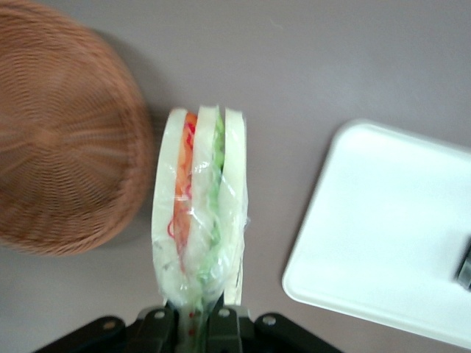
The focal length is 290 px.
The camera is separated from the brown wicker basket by 37.3 centimetres.
